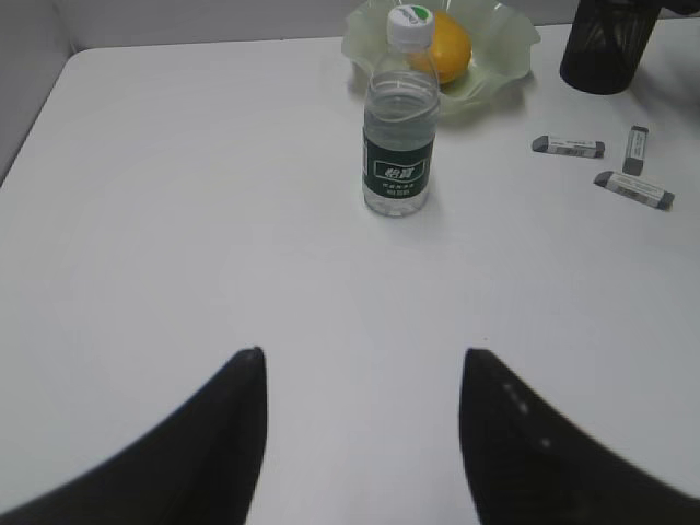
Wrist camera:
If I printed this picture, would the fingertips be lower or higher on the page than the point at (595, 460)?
Higher
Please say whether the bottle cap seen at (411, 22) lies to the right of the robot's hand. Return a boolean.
True
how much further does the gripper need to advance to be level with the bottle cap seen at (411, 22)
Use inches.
11.5
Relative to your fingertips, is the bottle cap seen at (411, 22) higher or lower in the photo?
Higher
